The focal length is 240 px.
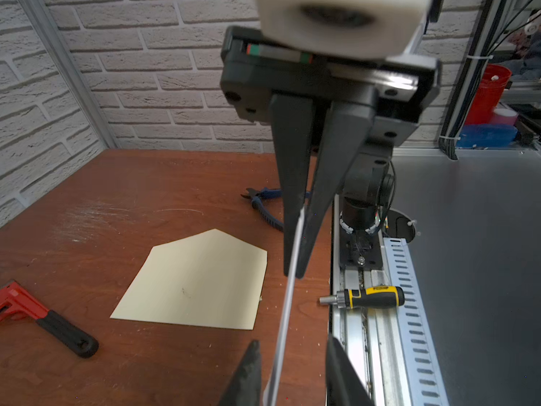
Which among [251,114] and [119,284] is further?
[119,284]

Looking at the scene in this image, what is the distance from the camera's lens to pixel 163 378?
0.319m

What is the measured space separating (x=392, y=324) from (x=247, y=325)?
204 millimetres

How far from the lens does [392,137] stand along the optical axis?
0.136 meters

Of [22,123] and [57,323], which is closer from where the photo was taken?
[57,323]

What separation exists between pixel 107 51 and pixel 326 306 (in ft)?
2.608

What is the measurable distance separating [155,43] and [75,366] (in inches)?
25.59

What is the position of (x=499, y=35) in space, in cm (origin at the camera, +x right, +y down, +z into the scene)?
(46.5, -31.8, 46.0)

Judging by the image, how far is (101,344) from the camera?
1.195 ft

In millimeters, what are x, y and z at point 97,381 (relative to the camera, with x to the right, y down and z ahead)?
(-217, 212, 328)

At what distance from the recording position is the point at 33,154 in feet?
2.233

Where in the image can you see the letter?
[286,314]

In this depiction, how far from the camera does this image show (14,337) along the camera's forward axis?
15.33 inches

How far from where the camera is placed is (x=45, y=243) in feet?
1.752

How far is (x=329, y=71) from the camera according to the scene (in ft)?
0.359

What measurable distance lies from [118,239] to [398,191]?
0.591m

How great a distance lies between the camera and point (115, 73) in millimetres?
727

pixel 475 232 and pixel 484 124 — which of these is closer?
pixel 475 232
